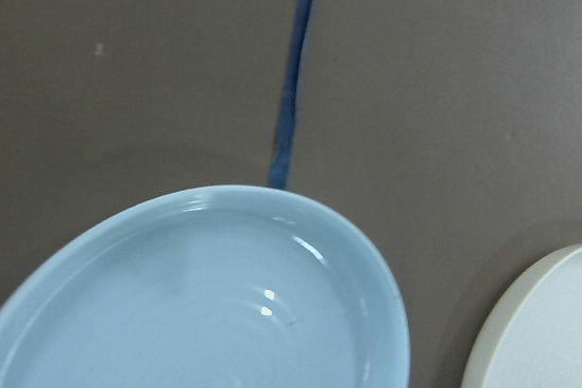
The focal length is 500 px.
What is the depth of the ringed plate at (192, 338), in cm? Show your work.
Actual size ≈ 16.5 cm
Edge pixels: (1, 309), (404, 309)
Size in the image = 404 − 1 = 403 px
Depth = focal length × actual size ÷ size in the image = 500 × 16.5 ÷ 403 = 20.5 cm
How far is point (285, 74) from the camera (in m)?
0.209
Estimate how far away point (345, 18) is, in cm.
21.8
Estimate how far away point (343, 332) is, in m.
0.223
